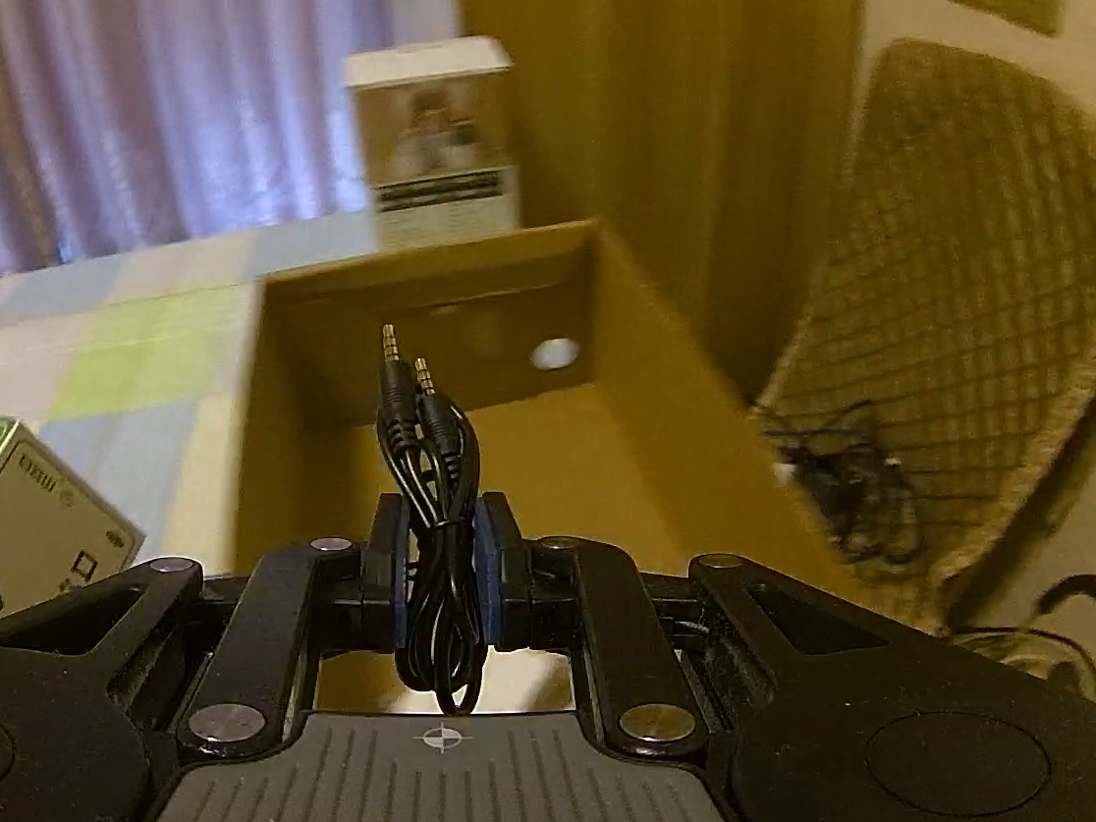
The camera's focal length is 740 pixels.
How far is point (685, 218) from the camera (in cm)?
85.6
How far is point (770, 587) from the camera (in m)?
0.080
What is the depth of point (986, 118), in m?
0.525
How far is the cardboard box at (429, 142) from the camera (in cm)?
61.8
